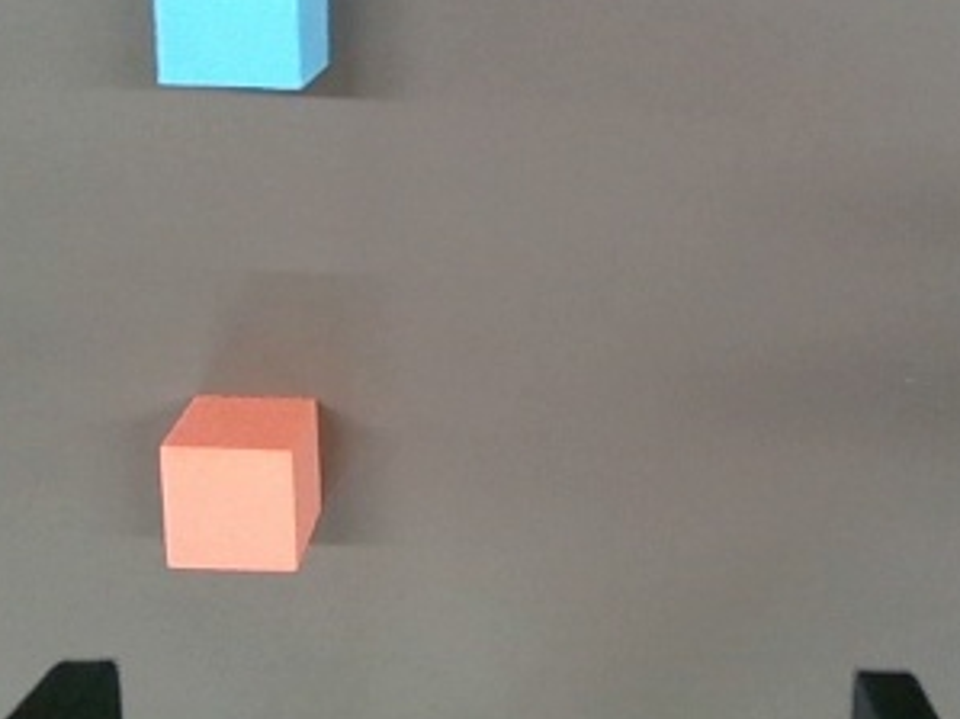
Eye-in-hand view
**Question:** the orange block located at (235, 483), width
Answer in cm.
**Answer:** 7.6 centimetres.

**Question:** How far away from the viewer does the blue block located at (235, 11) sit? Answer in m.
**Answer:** 0.498 metres.

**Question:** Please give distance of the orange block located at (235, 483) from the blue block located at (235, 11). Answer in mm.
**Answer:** 215 millimetres.

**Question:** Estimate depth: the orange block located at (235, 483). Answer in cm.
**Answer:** 56.7 centimetres.

